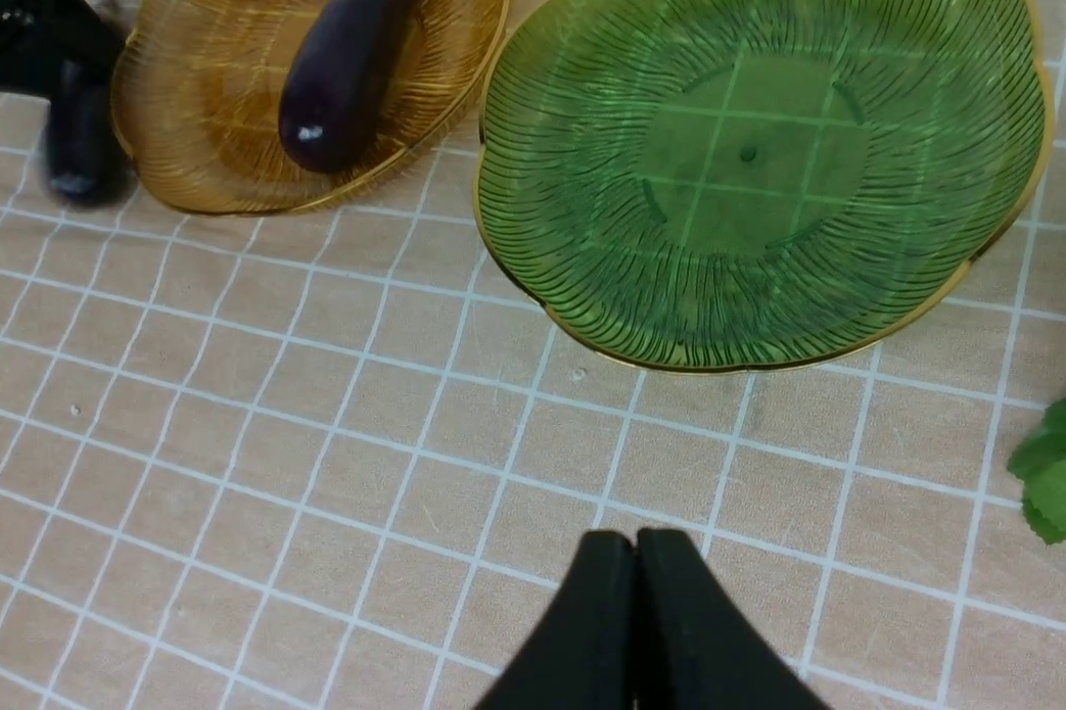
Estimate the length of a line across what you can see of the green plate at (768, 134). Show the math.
Physical size ≈ 23.3 cm
Opposite edges: (478, 173), (1040, 173)
Apparent size = 1040 - 478 = 562 px
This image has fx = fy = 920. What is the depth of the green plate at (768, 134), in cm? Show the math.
Depth = focal length × physical size / apparent size = 920 × 23.3 / 562 = 38.1 cm
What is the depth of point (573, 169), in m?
0.440
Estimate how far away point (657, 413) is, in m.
0.395
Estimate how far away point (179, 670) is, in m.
0.423
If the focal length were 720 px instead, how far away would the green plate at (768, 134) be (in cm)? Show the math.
Depth = focal length × physical size / apparent size = 720 × 23.3 / 562 = 29.9 cm
